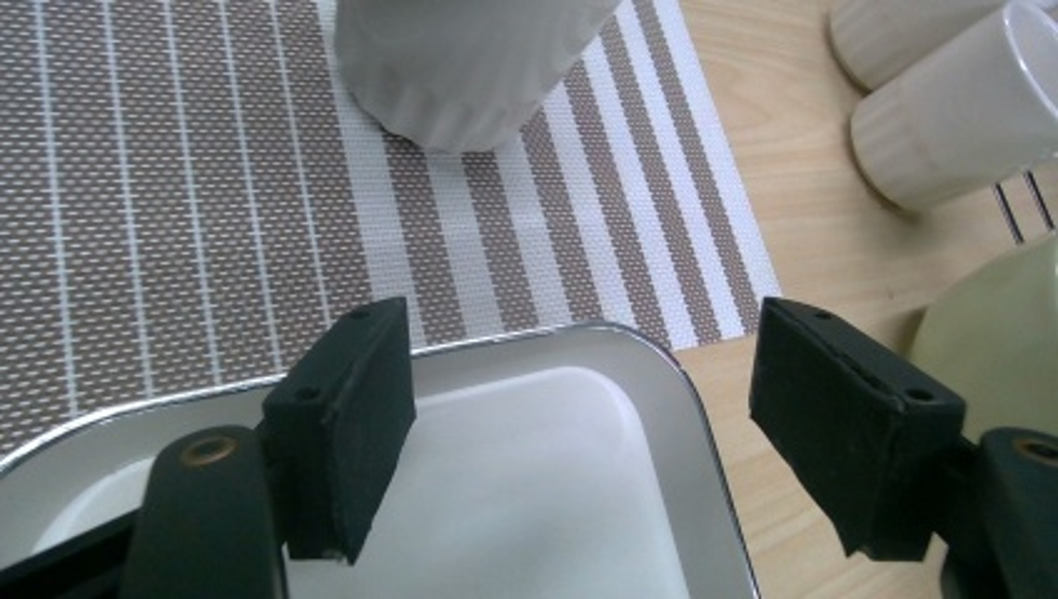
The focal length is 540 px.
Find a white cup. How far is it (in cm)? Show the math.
Pixel: (956, 123)
Edge pixels: (938, 48), (994, 181)
Size in pixels = √((994 − 938)² + (181 − 48)²) = 144 px
Real size ≈ 6.0 cm
Distance from the camera = focal length × real size / size in pixels = 540 × 6.0 / 144 = 22.5 cm
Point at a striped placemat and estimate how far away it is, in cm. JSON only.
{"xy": [218, 205], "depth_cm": 13.3}
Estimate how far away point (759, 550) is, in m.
0.170
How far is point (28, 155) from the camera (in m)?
0.119
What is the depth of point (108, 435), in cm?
9.7
